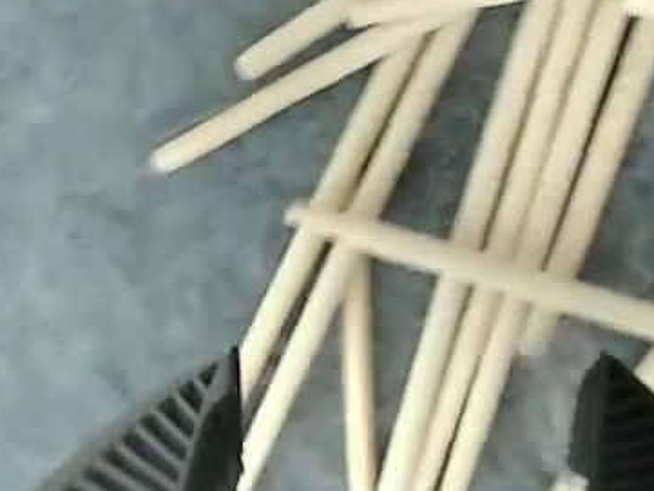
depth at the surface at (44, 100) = 18.5 cm
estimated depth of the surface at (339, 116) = 16.8 cm
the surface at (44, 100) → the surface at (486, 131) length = 10.0 cm
